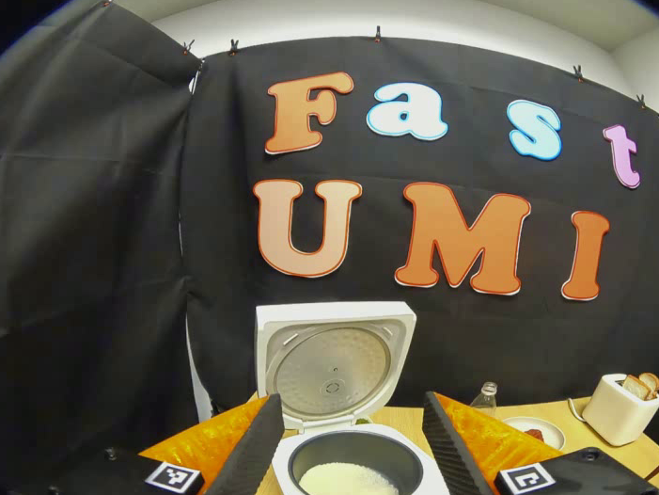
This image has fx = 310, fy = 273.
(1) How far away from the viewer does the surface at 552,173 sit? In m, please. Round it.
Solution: 0.68 m.
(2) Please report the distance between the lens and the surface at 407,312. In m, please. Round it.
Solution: 0.41 m.
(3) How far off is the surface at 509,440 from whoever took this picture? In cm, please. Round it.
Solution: 7 cm.
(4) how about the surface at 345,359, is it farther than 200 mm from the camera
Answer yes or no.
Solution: Yes.
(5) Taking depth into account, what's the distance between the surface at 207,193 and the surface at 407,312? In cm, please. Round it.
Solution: 79 cm.
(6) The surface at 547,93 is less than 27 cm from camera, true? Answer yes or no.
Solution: No.
